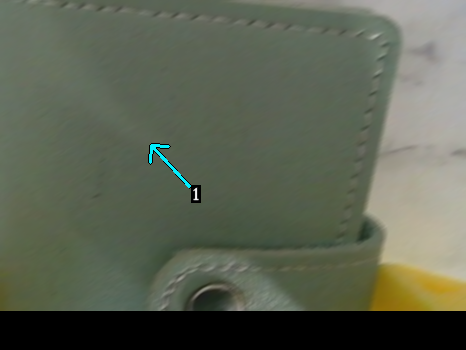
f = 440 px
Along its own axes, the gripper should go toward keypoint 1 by 0.004 m left and 0.036 m up.
